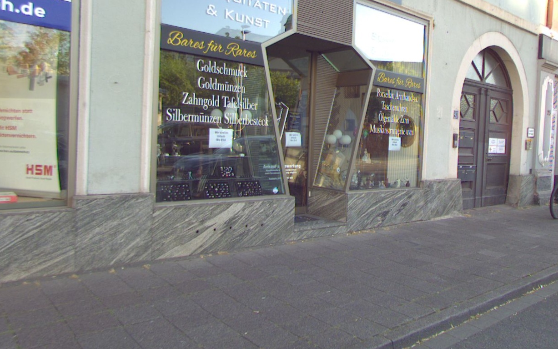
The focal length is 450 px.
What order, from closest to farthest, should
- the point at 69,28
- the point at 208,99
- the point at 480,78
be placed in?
the point at 69,28
the point at 208,99
the point at 480,78

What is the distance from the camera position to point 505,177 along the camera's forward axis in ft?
32.1

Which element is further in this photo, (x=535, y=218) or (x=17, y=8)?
(x=535, y=218)

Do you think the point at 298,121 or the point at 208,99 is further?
the point at 298,121

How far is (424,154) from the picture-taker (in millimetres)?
7445

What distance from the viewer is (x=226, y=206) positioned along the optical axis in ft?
17.0

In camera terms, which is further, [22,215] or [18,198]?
[18,198]

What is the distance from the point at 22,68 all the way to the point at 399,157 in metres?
5.78

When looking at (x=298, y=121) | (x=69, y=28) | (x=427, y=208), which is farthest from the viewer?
(x=427, y=208)

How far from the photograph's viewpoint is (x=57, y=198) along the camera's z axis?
430 cm

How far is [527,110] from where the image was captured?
968 centimetres

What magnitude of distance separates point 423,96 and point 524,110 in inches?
152

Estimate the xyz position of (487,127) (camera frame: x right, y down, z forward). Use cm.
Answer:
(437, -95, 908)

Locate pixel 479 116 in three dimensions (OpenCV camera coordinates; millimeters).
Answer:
(4123, -1136, 8907)

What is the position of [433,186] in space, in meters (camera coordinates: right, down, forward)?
(2.62, 0.20, 7.48)

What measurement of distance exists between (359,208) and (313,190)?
848 millimetres

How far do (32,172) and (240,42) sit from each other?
240cm

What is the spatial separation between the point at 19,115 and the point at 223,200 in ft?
6.92

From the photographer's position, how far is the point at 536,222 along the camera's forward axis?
7.73 m

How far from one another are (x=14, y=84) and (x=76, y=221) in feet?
4.53

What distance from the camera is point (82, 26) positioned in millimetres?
4152

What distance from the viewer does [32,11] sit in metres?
3.98

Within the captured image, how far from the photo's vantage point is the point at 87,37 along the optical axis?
13.9 feet
